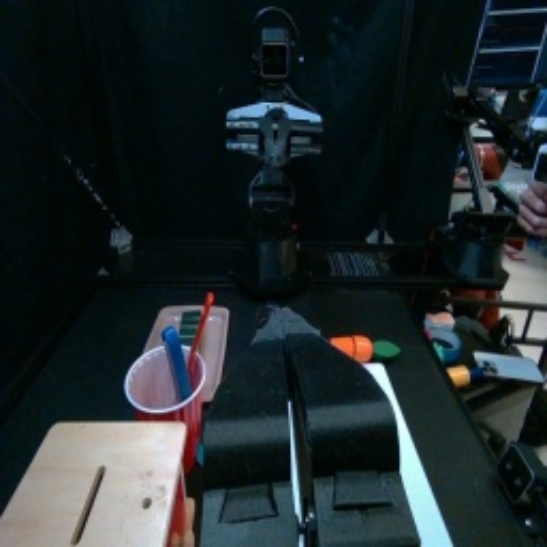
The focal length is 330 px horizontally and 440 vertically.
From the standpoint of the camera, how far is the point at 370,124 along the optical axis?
876mm

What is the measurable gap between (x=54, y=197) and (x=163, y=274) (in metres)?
0.265

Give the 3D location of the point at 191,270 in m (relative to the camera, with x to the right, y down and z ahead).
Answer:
(-0.214, -0.018, 0.854)

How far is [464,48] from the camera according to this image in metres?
0.821

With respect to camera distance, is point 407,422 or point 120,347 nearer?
point 407,422

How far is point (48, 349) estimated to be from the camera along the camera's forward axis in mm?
611

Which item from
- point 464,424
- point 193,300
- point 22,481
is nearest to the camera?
point 22,481

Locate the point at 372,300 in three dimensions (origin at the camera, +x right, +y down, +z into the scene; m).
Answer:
(0.227, 0.036, 0.755)

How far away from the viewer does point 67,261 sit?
0.706 metres

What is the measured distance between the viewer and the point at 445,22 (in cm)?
80.2

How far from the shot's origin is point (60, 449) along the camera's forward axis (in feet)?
1.081

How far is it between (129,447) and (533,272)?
3.101 metres

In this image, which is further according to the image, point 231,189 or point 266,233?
point 231,189

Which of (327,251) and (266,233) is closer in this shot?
(266,233)

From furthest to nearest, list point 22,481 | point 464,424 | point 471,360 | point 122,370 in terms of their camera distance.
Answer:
1. point 471,360
2. point 122,370
3. point 464,424
4. point 22,481

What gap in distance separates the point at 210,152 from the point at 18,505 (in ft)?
2.433

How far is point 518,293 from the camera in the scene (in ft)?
7.581

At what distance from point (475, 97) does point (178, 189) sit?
78.4cm

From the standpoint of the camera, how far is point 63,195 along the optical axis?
69.2cm

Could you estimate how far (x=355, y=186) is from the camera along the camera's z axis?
0.930 m

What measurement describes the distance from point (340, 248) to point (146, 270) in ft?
1.766

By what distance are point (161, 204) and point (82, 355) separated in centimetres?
43.6

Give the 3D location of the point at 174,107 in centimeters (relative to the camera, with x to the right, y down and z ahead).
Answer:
(-26.3, -33.9, 86.5)
